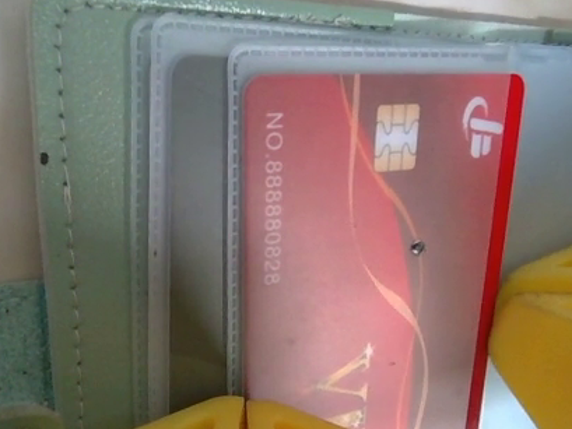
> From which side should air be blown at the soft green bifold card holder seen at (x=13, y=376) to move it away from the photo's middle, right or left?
right
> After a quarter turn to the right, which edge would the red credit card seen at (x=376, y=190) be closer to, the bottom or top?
bottom
